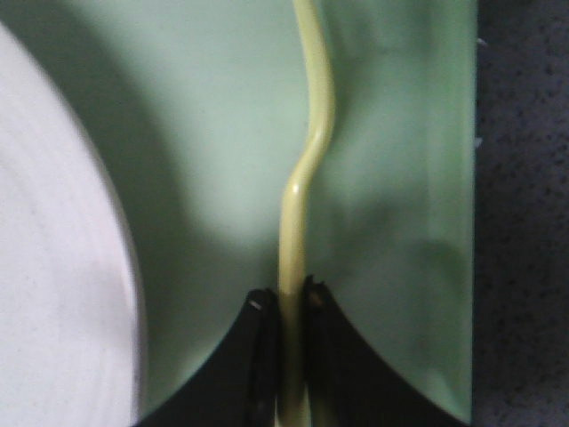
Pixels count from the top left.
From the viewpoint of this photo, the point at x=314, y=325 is 0.09 meters away.
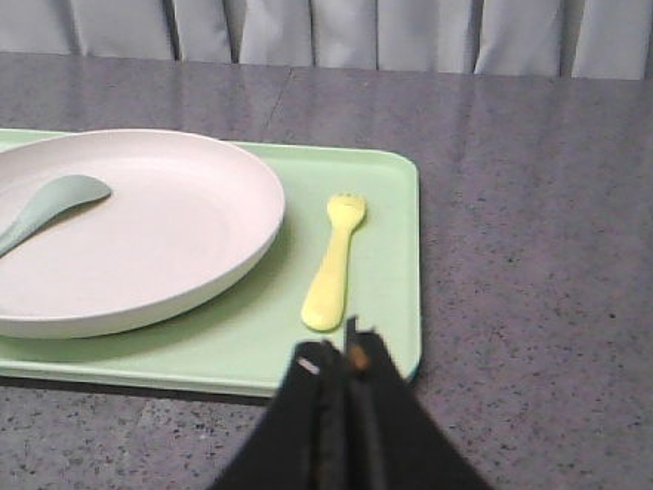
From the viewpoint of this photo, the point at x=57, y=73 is 0.75 meters away.
